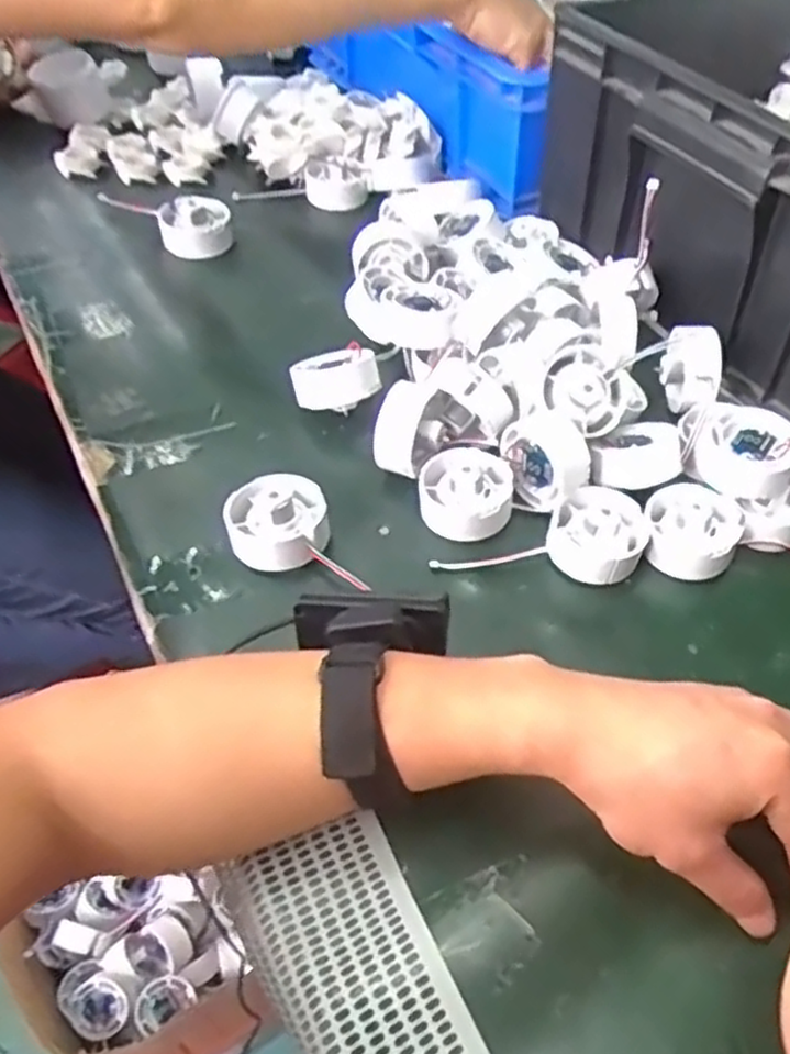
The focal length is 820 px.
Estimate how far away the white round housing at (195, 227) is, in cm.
68.2
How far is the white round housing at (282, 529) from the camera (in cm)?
46.4
